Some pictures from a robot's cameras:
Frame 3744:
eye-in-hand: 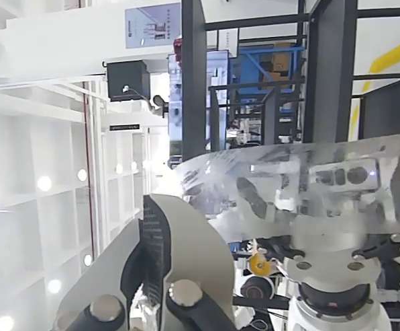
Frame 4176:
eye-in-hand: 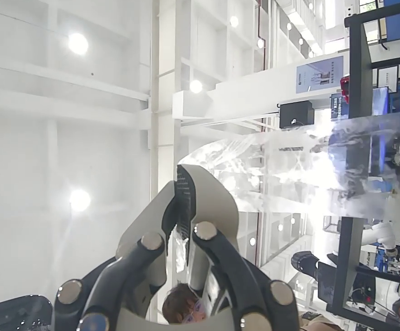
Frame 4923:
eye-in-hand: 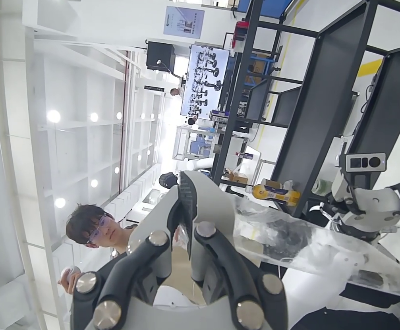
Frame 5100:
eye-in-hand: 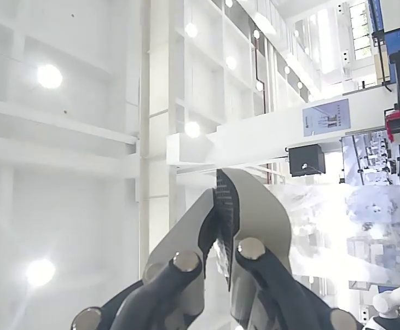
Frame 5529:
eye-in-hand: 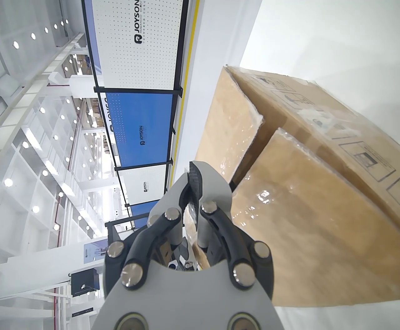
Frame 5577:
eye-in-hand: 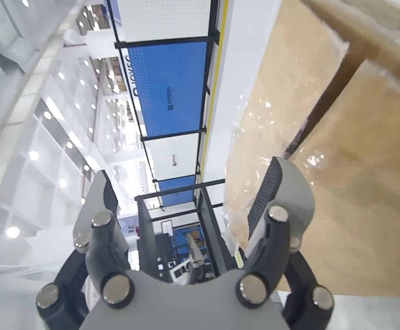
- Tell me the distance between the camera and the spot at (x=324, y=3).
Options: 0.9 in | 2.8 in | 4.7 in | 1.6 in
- 4.7 in
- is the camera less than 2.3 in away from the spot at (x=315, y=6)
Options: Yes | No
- No
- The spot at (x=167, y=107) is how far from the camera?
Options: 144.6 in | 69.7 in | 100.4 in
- 100.4 in
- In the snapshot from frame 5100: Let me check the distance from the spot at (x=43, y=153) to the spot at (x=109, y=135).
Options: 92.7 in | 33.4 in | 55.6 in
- 33.4 in
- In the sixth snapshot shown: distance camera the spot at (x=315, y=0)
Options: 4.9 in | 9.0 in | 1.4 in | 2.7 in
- 4.9 in
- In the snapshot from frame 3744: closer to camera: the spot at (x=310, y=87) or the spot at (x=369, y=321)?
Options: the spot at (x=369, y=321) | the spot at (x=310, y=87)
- the spot at (x=369, y=321)
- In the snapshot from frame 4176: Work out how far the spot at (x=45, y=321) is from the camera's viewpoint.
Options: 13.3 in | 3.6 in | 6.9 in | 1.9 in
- 13.3 in
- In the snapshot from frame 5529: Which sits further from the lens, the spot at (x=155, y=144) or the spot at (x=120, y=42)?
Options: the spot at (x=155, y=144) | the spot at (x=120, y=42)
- the spot at (x=155, y=144)
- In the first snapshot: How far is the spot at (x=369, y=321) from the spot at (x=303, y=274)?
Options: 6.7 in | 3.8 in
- 3.8 in
